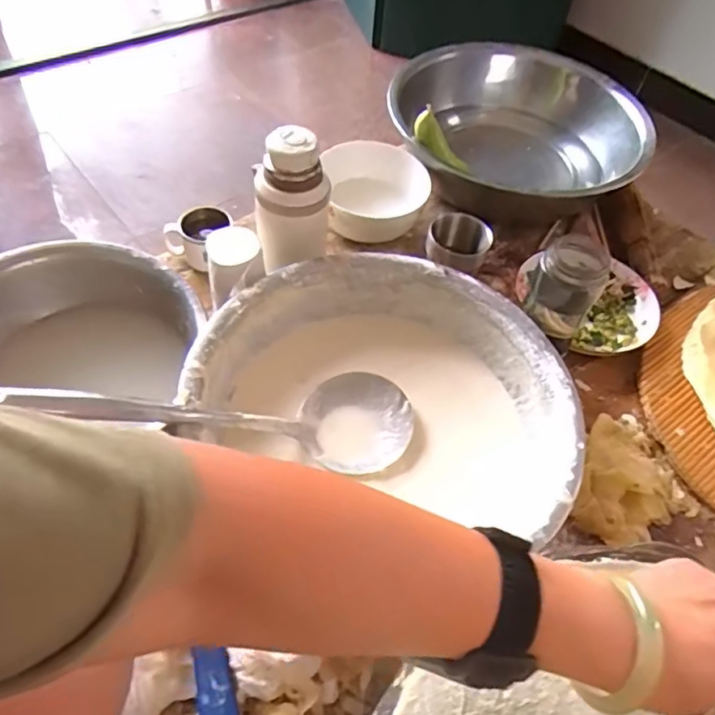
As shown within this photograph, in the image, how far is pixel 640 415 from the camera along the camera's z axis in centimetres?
64.9

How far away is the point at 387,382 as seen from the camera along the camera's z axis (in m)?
0.595

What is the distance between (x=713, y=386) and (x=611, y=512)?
0.685 feet

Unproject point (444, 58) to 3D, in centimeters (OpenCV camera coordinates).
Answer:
(13.4, -46.0, 87.3)

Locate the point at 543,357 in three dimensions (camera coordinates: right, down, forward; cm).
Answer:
(18.4, 0.0, 56.0)

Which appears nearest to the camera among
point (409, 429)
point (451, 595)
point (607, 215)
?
point (451, 595)

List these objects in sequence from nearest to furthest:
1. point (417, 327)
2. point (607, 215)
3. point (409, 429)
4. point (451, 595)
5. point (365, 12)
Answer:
1. point (451, 595)
2. point (409, 429)
3. point (417, 327)
4. point (607, 215)
5. point (365, 12)

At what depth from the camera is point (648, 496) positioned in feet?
1.826

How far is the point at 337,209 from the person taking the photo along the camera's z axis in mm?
745

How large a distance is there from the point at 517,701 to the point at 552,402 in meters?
0.276

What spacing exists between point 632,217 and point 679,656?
0.662 metres

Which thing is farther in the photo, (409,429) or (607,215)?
(607,215)

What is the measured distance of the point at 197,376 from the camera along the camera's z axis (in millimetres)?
519

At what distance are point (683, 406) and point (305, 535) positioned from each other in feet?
1.900

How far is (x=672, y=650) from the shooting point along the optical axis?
28.4 centimetres

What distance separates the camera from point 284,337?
0.628 meters

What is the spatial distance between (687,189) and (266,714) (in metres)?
2.101

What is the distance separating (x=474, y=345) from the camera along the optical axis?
63.0 centimetres

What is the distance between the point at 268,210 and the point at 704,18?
70.61 inches

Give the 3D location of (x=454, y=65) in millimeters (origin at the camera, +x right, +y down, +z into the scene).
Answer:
(149, -450, 875)

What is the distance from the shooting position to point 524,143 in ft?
2.945

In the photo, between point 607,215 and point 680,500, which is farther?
point 607,215

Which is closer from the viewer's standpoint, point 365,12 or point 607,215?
point 607,215
